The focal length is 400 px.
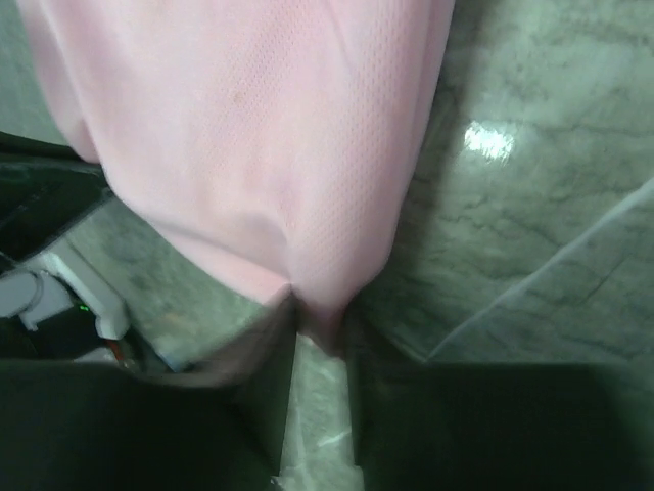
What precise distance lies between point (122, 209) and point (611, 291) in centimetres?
30.5

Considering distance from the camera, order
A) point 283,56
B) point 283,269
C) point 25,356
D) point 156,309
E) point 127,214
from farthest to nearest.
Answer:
point 25,356 → point 156,309 → point 127,214 → point 283,269 → point 283,56

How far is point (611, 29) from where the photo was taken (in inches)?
2.78

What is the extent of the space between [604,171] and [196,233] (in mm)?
140

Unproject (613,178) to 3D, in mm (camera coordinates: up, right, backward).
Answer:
(13, 56, -79)

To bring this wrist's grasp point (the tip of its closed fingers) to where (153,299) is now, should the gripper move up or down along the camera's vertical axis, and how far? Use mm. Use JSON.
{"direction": "down", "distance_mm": 28}

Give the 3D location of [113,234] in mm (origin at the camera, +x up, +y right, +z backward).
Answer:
(7, -188, -339)

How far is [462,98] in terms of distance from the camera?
9.4 centimetres

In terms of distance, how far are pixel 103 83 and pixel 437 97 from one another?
5.65 inches

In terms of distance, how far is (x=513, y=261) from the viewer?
10.1 cm

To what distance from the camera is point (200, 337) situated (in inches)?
11.37

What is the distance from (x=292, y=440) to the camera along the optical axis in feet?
0.275

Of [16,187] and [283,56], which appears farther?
[16,187]

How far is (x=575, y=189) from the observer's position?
0.278 feet

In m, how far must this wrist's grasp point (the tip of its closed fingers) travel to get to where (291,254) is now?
0.029

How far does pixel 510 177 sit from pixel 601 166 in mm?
18

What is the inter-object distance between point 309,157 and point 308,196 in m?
0.011

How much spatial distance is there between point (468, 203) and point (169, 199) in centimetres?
11.8

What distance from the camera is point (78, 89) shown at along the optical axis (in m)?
0.177

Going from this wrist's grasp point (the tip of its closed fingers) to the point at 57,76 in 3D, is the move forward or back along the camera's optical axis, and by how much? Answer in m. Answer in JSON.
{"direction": "forward", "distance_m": 0.043}

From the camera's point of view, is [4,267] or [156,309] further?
[156,309]

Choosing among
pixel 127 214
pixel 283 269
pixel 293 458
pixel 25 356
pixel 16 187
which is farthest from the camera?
pixel 25 356

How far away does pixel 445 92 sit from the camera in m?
0.096

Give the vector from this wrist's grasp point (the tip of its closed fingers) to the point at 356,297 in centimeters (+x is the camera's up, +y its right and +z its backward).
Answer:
(-0.2, 1.3, -0.1)

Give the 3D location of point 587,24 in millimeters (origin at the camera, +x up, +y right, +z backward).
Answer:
(40, 46, -73)

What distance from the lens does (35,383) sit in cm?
3.3

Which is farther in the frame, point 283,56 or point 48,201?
point 48,201
